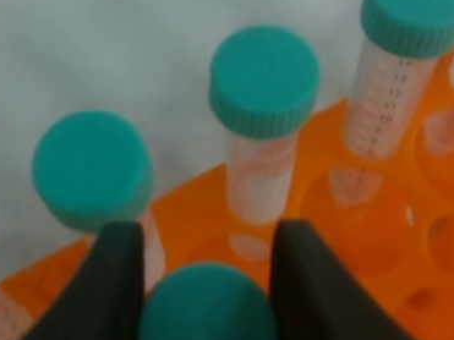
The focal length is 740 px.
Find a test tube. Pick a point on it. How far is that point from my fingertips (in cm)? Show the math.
Where the fingertips would meet: at (208, 275), depth ≈ 12.4 cm
Test tube: at (208, 329), depth ≈ 10.2 cm
Forward = object depth − fingertip depth = 10.2 − 12.4 = -2.2 cm
Right of the fingertips ≈ -0.1 cm
Down from the fingertips ≈ 0.2 cm
Total distance = √(forward² + right² + down²) = √((-2.2)² + (-0.1)² + 0.2²) = 2.2 cm
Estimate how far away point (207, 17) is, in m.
0.274
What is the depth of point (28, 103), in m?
0.256
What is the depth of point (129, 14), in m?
0.276
